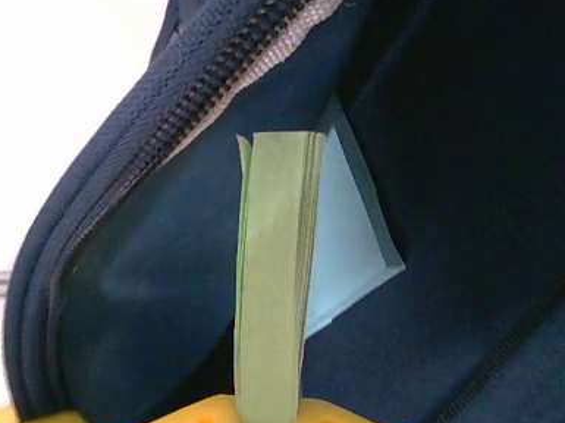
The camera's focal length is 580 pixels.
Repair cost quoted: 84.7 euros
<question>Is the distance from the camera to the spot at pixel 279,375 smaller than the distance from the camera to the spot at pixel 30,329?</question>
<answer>Yes</answer>
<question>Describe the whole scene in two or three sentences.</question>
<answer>A folded strip of pale green material is held upright by yellow gripper fingers at the bottom of the view. Behind it is the inside of an open dark blue fabric bag or case with a zip along its edge. A light blue angular piece sits inside, and the background at the upper left is bright white.</answer>
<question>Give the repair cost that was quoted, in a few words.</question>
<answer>84.7 euros</answer>
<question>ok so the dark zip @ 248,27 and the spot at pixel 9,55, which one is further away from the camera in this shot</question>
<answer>The spot at pixel 9,55</answer>
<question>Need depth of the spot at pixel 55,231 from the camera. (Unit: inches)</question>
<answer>Around 4.8 inches</answer>
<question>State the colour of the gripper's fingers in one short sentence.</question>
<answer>The gripper's fingers are yellow.</answer>
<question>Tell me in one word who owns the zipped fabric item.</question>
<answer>Unknown</answer>
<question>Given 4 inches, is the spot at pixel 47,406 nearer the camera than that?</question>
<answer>No</answer>
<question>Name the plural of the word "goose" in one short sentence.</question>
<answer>The plural of "goose" is "geese".</answer>
